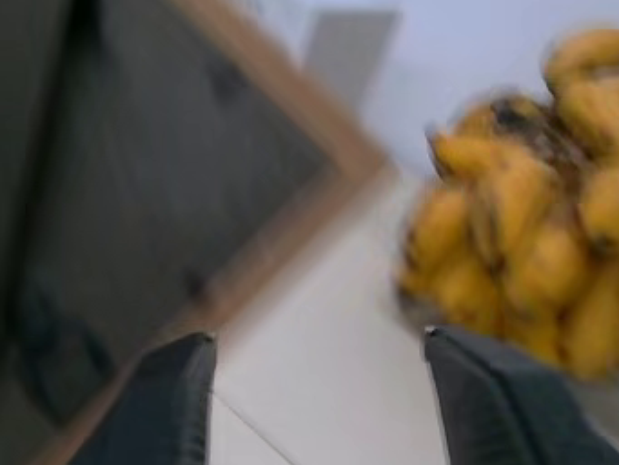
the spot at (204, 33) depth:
17 cm
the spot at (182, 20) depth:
17 cm
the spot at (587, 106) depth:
49 cm
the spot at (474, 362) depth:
8 cm
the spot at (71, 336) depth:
17 cm
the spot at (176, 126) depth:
17 cm
